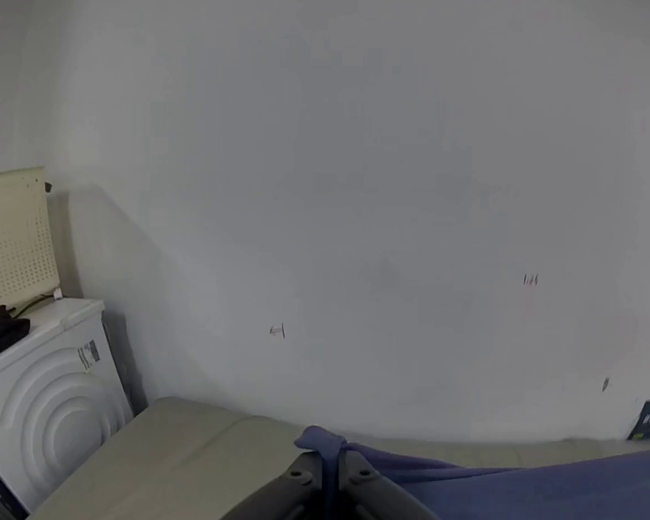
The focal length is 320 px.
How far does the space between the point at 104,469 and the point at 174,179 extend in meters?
0.815

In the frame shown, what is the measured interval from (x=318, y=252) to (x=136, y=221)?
23.84 inches

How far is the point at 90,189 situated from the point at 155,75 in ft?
1.537

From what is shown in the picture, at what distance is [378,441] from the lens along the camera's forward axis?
2.523 ft

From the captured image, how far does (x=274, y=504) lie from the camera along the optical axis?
64mm

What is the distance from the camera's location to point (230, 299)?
0.862 m

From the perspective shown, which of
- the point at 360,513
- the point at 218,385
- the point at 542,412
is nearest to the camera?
the point at 360,513

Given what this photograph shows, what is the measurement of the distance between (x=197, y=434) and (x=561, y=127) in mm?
1214

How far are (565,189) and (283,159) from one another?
668 millimetres

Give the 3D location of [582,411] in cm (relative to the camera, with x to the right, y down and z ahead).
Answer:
(75.7, 40.1, 64.6)

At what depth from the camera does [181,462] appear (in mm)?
630

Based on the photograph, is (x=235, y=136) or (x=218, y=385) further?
(x=218, y=385)

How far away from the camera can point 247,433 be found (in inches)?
29.95

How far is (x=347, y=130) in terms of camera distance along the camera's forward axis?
70.2 cm

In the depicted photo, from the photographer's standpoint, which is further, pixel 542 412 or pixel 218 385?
pixel 218 385

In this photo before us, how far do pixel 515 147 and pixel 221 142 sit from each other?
708mm

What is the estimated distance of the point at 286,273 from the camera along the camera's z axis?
803 mm

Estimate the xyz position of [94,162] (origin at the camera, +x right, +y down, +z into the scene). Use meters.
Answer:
(-0.802, -0.380, 0.913)

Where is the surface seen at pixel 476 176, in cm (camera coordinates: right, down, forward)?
(33.0, -19.6, 64.7)

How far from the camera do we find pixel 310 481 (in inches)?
3.02

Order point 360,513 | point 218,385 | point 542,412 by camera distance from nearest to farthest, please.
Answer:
point 360,513
point 542,412
point 218,385

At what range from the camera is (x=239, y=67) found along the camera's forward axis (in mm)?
733

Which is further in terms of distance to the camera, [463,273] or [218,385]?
[218,385]
